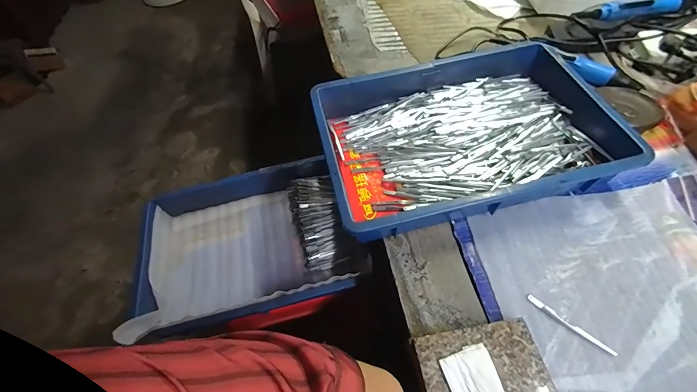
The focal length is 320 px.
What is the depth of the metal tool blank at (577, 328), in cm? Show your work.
Opposite edges: (526, 295), (614, 355)
Physical span ≈ 13.1 cm
Apparent span = √((614 - 526)² + (355 - 295)²) = 107 px
Distance from the camera = focal length × physical span / apparent span = 320 × 13.1 / 107 = 39.2 cm
